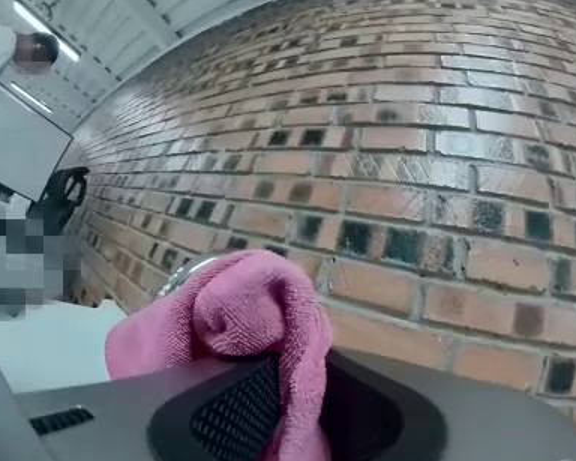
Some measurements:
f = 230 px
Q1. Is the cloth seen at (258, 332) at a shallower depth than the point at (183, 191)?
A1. yes

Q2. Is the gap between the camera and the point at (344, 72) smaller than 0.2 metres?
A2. no

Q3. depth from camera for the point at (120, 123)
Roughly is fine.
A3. 1.14 metres

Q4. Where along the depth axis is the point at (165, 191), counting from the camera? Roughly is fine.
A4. 0.57 metres

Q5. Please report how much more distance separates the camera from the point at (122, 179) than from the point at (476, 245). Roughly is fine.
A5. 0.53 metres

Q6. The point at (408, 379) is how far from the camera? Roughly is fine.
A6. 0.06 metres

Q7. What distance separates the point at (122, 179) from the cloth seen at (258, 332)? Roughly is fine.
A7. 0.95 metres

